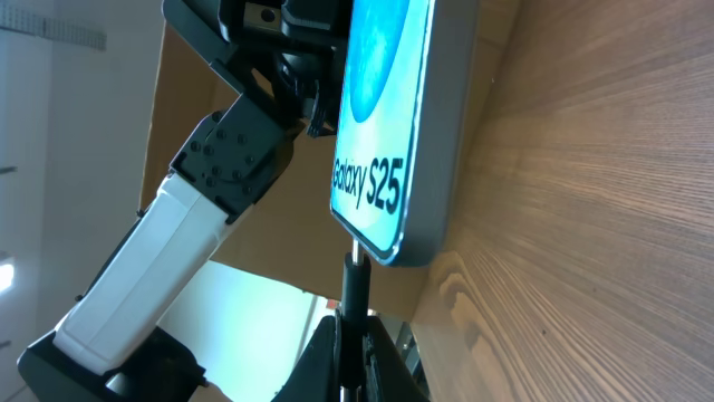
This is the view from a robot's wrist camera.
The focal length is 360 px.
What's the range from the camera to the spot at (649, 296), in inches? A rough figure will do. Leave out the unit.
11
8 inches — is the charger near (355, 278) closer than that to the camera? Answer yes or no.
Yes
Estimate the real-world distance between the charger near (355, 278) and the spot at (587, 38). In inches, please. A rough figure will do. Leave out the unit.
21
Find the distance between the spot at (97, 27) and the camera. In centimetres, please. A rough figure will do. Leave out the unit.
224
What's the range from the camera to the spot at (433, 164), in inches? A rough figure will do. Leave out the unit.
2
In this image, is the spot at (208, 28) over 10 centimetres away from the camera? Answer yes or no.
Yes
